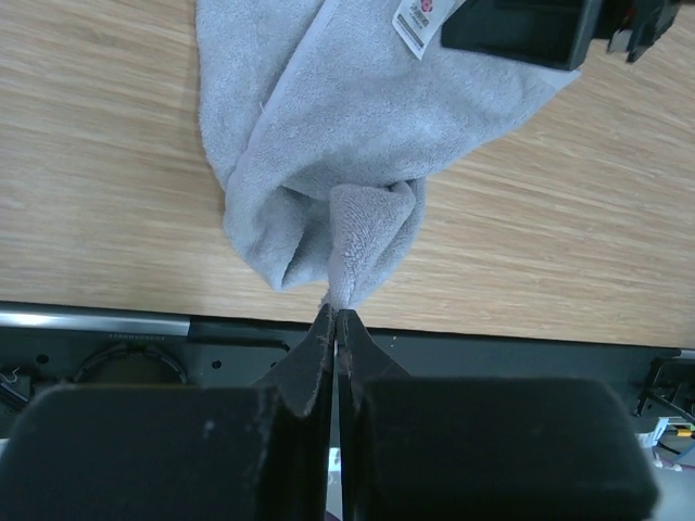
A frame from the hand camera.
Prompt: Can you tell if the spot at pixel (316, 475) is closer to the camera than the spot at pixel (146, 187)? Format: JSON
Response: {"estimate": true}

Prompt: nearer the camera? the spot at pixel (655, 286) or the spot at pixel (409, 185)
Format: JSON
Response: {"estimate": "spot at pixel (409, 185)"}

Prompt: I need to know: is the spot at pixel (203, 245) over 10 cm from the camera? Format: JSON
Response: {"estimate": true}

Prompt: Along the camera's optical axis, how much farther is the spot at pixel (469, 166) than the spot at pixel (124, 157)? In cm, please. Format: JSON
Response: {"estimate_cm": 7.5}

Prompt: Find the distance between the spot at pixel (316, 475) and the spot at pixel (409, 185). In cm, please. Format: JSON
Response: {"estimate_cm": 24.4}

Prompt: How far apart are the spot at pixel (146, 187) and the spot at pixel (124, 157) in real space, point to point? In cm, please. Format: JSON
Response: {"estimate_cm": 2.0}

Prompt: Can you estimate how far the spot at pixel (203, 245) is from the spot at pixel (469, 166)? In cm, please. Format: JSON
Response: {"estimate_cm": 19.8}

